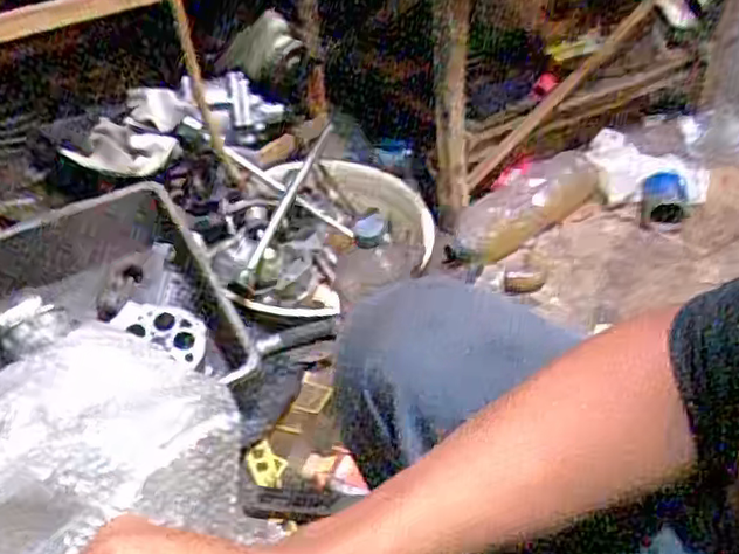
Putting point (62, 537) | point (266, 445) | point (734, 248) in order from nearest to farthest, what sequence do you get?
1. point (62, 537)
2. point (266, 445)
3. point (734, 248)

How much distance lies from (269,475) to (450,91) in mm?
751

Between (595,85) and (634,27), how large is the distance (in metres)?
0.117

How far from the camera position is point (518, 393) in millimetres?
407

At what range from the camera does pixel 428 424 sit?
3.771ft

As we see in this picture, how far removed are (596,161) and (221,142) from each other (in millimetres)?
627

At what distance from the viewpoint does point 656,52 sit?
1.457m

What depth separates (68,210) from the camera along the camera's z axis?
1.111m

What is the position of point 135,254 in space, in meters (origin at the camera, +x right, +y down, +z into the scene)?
(-0.330, -0.032, 1.104)

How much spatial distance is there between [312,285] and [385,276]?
124mm

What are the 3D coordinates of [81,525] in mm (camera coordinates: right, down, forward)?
(-271, 234, 739)

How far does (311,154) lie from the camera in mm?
1299

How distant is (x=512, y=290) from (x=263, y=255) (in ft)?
1.225

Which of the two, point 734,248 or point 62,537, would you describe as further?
point 734,248

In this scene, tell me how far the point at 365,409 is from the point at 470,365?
173mm

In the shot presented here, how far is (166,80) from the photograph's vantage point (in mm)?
1139

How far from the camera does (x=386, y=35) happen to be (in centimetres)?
118.4

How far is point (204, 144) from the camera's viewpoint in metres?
1.139

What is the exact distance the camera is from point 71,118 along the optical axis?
1103 millimetres

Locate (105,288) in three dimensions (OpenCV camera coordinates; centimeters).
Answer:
(-34.8, 1.5, 103.8)

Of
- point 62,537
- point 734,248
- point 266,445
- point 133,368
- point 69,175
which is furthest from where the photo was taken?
point 734,248

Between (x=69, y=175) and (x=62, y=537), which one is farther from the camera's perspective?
(x=69, y=175)

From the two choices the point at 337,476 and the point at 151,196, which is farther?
the point at 151,196
